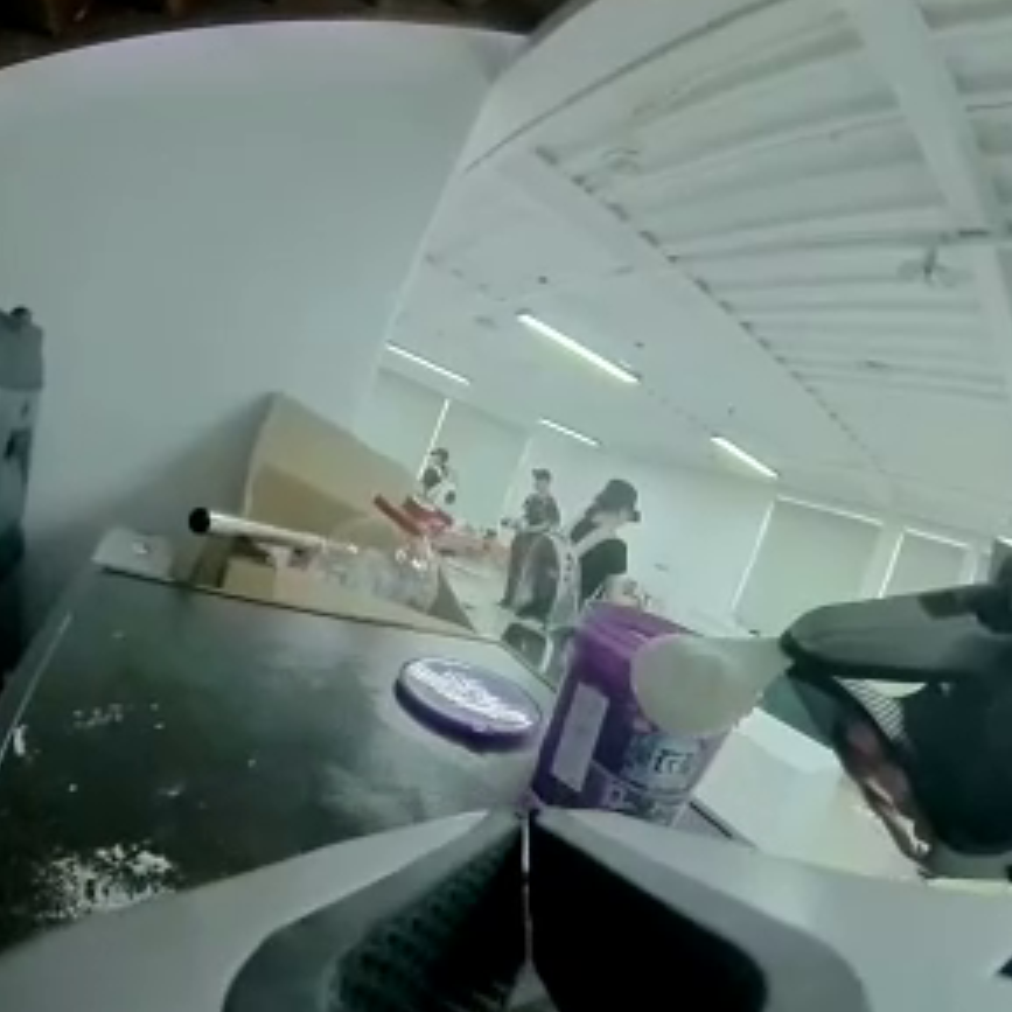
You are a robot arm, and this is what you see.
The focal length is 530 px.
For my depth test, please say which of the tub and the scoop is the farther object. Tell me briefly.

My answer is the tub.

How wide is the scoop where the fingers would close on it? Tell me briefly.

36 millimeters

